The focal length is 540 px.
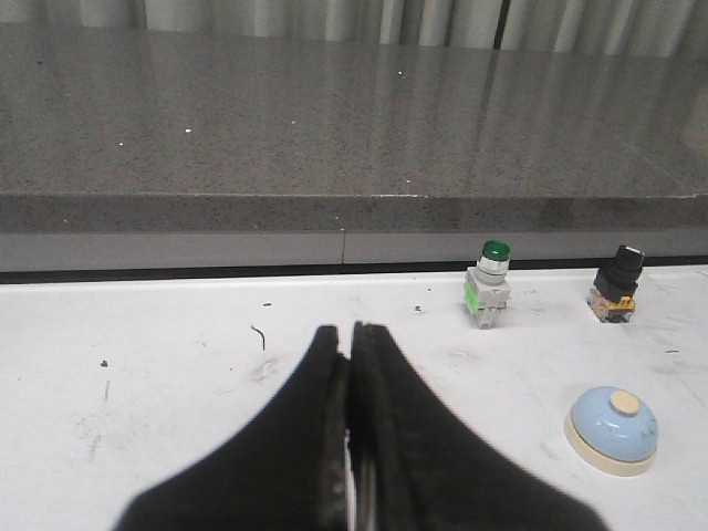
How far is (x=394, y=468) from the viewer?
0.235 ft

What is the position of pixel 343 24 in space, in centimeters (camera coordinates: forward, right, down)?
(106.4, -2.2, -42.2)

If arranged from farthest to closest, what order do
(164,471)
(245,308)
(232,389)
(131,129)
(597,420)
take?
1. (131,129)
2. (245,308)
3. (232,389)
4. (597,420)
5. (164,471)

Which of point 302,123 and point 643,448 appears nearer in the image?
point 643,448

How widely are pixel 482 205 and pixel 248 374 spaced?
0.276 m

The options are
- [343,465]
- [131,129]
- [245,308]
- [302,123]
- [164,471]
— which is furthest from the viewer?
[302,123]

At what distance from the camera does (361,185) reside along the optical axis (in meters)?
0.537

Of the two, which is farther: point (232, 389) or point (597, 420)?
point (232, 389)

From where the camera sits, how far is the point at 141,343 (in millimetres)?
459

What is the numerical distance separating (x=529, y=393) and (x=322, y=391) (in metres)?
0.400

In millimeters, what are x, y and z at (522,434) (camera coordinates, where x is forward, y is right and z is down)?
(412, 126, 146)

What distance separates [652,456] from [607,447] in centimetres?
3.4

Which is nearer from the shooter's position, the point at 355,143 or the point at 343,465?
the point at 343,465

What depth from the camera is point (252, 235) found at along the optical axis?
0.529m

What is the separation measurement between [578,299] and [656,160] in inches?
8.71

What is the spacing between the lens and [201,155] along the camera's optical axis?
1.851ft

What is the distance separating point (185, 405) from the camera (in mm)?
409

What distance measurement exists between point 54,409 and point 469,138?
1.689ft

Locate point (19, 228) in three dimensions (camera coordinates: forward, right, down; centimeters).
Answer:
(48.7, -29.8, -1.1)

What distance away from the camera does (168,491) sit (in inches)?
2.38

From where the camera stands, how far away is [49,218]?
0.485m

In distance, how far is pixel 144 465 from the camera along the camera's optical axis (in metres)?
0.365

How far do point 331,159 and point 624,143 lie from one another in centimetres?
38.7
